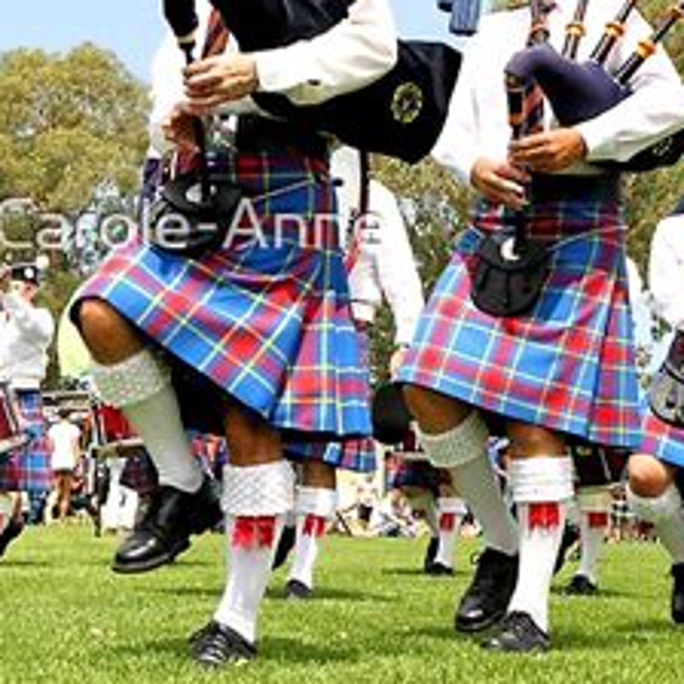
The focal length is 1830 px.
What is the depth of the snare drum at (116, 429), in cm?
887.5
